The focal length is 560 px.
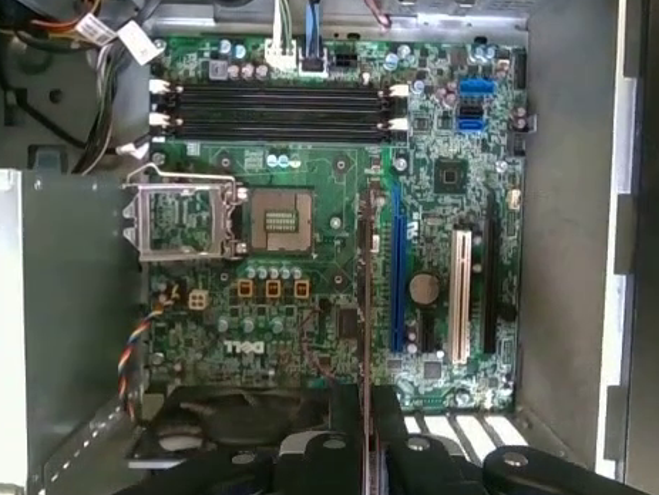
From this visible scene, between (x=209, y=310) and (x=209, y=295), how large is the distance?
0.010 m

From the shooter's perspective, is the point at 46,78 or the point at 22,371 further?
the point at 46,78

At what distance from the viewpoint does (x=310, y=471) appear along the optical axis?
0.104 metres

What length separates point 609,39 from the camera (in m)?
0.242

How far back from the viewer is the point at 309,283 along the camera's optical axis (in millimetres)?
373

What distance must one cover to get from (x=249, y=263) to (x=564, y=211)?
0.195m

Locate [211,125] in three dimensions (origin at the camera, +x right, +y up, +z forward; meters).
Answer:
(-0.076, 0.078, 0.357)

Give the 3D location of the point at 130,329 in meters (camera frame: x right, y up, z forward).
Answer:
(-0.128, -0.052, 0.361)

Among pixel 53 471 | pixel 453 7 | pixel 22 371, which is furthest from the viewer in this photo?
pixel 453 7

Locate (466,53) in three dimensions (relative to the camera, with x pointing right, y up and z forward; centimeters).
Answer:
(8.8, 12.6, 35.9)

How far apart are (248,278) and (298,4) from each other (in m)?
0.182

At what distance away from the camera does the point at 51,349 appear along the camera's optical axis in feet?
0.830

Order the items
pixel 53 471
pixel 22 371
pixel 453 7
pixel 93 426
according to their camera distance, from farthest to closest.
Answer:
pixel 453 7
pixel 93 426
pixel 53 471
pixel 22 371

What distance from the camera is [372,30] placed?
0.367 m

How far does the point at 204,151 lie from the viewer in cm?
36.3

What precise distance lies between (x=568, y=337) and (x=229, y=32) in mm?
280

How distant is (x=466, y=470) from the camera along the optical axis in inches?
4.24

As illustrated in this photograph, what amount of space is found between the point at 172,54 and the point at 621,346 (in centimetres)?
30.2

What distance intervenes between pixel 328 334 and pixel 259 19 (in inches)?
8.44

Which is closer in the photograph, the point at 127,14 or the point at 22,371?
the point at 22,371

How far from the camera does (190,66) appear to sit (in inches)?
14.06

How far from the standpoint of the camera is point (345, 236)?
0.371 meters

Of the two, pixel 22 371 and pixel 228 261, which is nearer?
pixel 22 371
